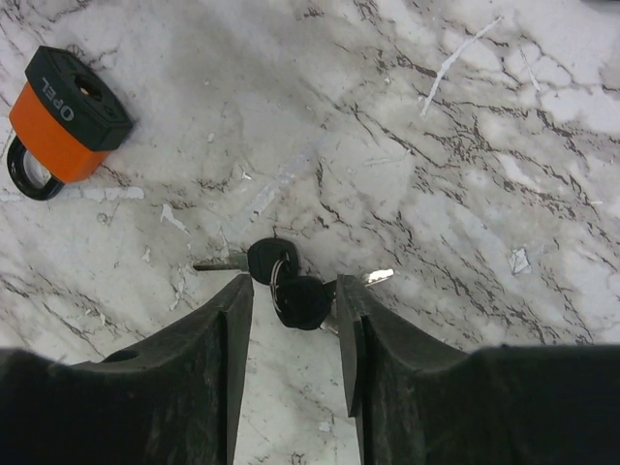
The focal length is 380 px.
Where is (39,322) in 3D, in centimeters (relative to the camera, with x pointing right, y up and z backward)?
(-15.9, -5.1, -22.0)

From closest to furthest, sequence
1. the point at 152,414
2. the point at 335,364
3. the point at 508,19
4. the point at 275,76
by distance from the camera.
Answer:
the point at 152,414 → the point at 508,19 → the point at 275,76 → the point at 335,364

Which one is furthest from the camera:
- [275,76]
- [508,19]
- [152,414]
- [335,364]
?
[335,364]

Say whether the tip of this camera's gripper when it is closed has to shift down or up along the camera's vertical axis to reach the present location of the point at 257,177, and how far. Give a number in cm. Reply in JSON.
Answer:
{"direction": "up", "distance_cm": 4.4}

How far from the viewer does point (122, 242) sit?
0.639 ft

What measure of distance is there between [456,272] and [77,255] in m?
0.192

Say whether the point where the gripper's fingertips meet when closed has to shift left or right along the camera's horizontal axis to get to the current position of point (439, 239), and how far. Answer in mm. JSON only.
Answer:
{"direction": "right", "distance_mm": 60}

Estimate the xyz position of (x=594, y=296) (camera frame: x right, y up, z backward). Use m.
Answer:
(0.114, -0.025, -0.152)

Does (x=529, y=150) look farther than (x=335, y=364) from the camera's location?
No

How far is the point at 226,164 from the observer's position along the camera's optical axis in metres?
0.173

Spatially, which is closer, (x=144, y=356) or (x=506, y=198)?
(x=144, y=356)

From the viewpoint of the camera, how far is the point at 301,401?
0.633 ft

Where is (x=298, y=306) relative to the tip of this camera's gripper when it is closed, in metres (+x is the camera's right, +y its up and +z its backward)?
(0.001, -0.013, -0.017)

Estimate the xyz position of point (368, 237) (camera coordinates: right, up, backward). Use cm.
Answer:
(2.5, -0.2, -16.7)

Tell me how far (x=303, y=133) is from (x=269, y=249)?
0.174 ft

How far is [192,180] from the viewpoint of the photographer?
17.9 cm

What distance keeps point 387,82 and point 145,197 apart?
0.124m

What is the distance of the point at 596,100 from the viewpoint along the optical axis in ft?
0.449

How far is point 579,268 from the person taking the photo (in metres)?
0.151

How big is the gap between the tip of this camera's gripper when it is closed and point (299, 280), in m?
0.017

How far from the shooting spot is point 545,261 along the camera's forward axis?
0.153 meters

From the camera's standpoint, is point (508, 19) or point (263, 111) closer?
point (508, 19)

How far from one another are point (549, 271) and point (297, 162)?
11.3 centimetres

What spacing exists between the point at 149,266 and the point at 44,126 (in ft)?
0.256

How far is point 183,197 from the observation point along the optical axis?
18.1cm

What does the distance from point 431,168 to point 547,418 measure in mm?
134

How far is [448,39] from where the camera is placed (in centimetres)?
14.3
